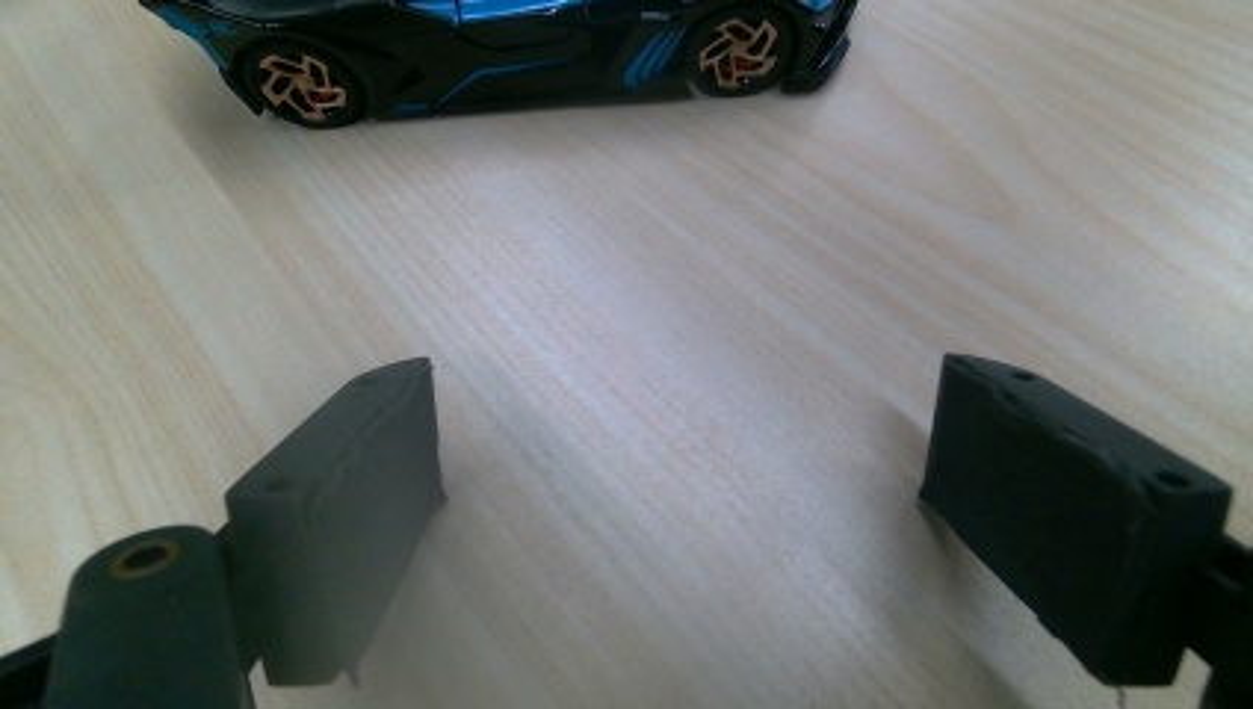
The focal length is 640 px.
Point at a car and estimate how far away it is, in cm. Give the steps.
Position in the image: (329, 63)
Endpoints: (217, 63), (837, 63)
Size in the image = 837 - 217 = 620 px
True size ≈ 12.9 cm
Depth = focal length · true size / size in the image = 640 · 12.9 / 620 = 13.3 cm
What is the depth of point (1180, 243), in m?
0.122
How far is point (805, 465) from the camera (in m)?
0.105
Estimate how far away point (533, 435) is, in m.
0.108
